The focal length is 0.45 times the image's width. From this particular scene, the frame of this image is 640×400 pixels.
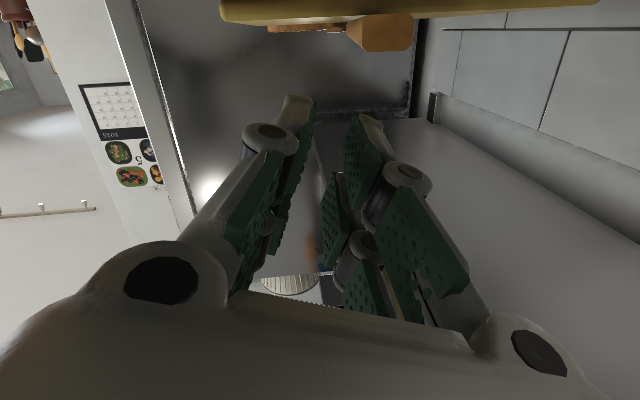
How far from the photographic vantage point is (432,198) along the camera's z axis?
13.59 inches

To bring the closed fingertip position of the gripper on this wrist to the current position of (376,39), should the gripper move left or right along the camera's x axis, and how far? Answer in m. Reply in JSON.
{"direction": "right", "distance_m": 0.019}

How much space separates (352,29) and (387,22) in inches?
2.66

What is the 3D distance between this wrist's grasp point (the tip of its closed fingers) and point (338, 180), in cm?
1.4

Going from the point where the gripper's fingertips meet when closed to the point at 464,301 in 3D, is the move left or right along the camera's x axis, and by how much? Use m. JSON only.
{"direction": "right", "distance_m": 0.030}

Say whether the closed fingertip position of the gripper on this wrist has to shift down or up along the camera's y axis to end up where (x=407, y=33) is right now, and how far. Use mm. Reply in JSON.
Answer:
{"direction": "up", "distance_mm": 42}

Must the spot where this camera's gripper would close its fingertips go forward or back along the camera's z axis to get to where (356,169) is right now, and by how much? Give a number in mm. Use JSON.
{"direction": "back", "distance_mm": 22}

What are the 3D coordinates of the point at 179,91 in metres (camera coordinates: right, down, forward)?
(-0.288, -0.222, 0.616)

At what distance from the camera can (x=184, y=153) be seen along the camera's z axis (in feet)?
2.230

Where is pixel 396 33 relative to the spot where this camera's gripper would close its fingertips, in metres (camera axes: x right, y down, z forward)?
(0.025, -0.042, -0.033)

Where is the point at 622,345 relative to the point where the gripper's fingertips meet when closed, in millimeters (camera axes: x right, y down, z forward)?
(184, 99, 54)

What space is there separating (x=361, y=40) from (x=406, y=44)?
1.5 cm

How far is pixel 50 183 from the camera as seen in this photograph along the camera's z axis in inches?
115.80

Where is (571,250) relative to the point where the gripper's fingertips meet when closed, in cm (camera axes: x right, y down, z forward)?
(21.7, 5.4, 13.0)

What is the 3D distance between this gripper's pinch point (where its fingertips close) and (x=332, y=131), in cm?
47.4

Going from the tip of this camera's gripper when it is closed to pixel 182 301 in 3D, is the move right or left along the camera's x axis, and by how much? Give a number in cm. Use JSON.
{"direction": "left", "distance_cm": 1.6}

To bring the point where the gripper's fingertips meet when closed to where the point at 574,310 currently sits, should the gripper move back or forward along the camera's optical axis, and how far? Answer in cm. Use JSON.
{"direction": "forward", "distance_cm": 7.7}

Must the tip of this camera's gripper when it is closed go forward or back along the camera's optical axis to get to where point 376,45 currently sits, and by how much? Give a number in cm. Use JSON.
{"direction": "back", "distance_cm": 3.1}

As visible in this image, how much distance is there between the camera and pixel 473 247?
26.7 cm

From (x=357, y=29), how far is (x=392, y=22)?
0.027 metres
